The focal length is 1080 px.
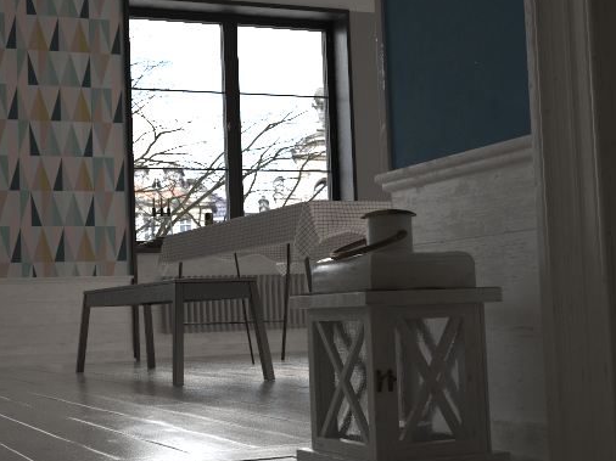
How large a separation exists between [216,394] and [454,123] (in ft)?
6.51

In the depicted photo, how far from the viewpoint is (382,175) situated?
245 centimetres

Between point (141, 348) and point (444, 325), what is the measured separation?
236 inches

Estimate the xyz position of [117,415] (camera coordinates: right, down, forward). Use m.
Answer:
(-0.58, 0.56, 3.23)

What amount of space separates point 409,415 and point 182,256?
4.33m

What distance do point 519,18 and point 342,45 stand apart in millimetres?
6481

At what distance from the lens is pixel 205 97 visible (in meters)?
41.5

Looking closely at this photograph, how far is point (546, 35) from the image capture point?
193cm

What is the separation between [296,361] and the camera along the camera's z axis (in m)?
6.47

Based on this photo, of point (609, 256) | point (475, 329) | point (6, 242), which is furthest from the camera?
point (6, 242)

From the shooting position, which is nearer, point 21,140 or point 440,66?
point 440,66

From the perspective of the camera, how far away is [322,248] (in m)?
6.37

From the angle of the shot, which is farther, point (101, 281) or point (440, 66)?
point (101, 281)

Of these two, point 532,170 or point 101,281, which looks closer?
point 532,170

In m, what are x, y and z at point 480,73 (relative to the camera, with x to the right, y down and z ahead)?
(0.34, -0.31, 2.17)

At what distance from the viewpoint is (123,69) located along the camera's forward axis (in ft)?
24.9

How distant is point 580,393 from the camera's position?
1866mm

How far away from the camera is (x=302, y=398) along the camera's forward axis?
369 cm

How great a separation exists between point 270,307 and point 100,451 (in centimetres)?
583

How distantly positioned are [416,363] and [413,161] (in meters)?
0.59

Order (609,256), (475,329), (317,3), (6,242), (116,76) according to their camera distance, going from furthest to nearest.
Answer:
(317,3) > (116,76) > (6,242) > (475,329) > (609,256)

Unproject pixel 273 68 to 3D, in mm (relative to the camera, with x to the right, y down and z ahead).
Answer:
(-1399, -6414, 42907)

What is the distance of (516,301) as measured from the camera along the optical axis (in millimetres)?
2067
